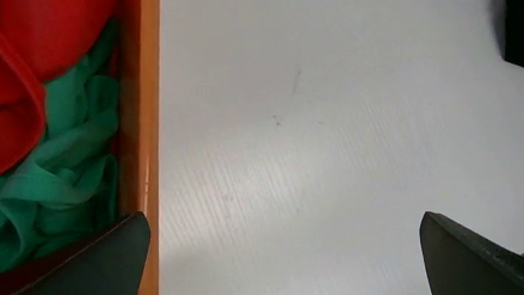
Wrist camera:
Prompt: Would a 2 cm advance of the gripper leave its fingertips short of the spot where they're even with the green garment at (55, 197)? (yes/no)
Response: yes

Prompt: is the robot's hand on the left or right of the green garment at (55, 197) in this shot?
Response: right

